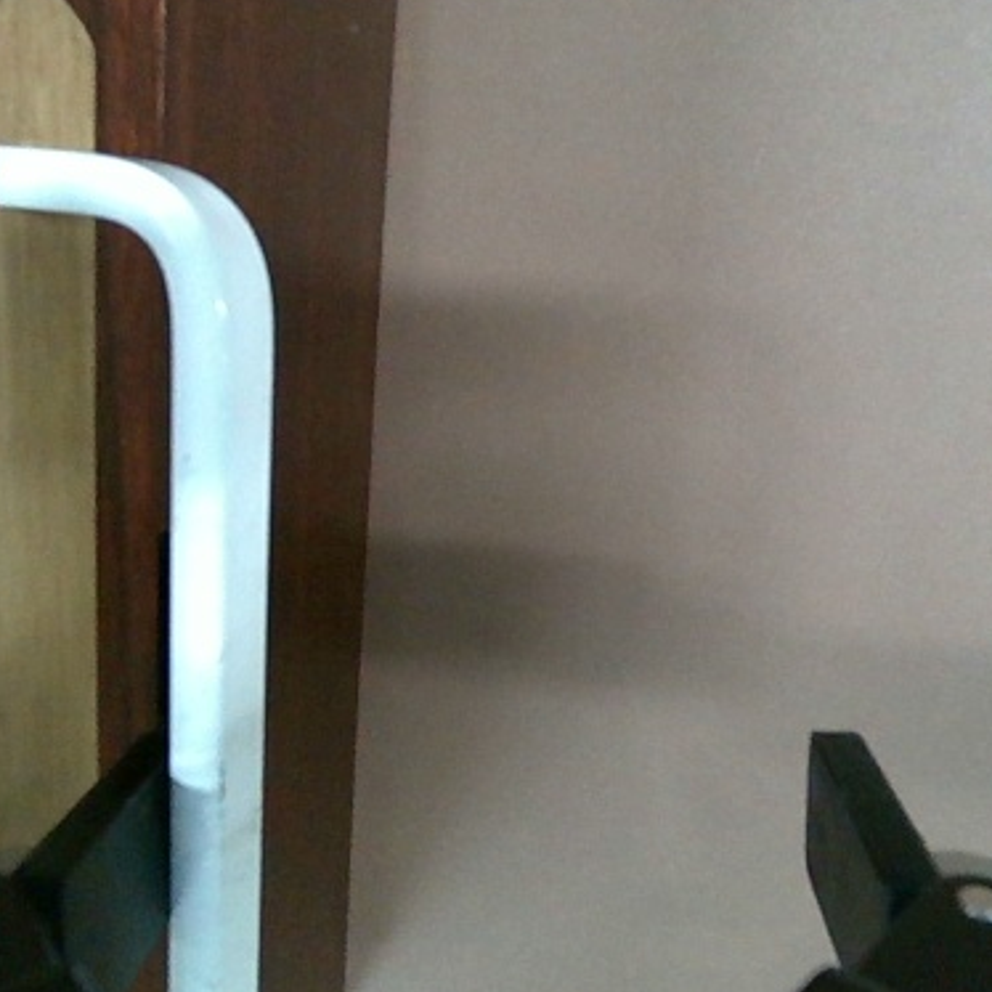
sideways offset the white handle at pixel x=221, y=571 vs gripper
0.033 m left, more or less.
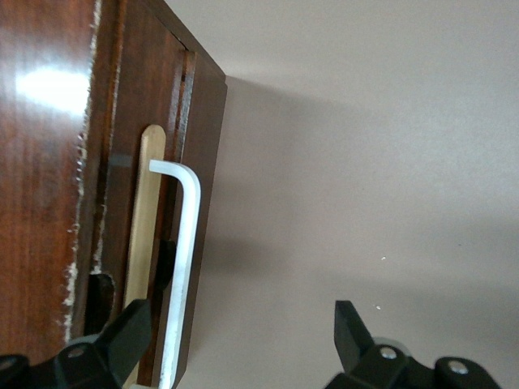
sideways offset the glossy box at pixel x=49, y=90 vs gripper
0.082 m left, more or less.
